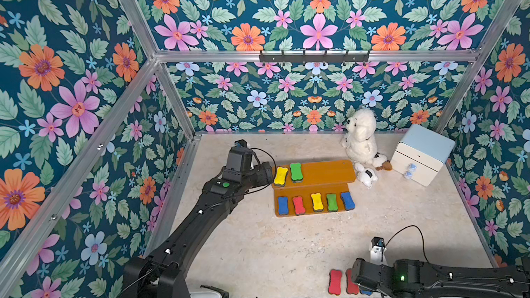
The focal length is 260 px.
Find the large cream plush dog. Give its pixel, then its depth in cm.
(360, 139), 99.0 cm
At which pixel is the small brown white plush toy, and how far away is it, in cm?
(380, 162), 109.1 cm
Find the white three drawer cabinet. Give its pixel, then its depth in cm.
(428, 150), 96.7 cm
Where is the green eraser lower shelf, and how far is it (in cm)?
(332, 206), 94.7 cm
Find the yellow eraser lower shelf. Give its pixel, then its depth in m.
(318, 204), 0.958 m
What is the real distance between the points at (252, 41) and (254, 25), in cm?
5.9
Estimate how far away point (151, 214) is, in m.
0.975
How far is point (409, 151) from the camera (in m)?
0.975
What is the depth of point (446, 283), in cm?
51.8
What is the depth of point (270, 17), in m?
0.862
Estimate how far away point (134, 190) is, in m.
0.881
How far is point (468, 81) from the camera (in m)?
1.024
